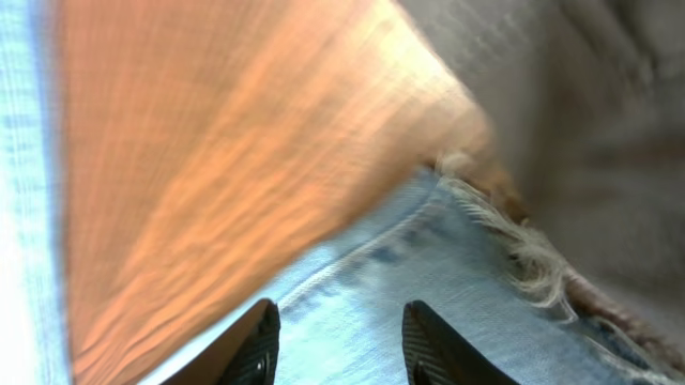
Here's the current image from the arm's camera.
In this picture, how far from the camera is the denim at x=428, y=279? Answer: about 11.9 cm
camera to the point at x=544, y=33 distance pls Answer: about 6.9 cm
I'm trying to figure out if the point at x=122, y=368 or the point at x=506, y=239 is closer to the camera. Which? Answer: the point at x=506, y=239
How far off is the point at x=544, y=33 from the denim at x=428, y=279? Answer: about 8.0 cm
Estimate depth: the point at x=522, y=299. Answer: about 10.7 cm
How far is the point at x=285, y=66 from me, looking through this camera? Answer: about 11.1 cm
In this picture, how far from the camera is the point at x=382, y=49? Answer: about 9.6 cm
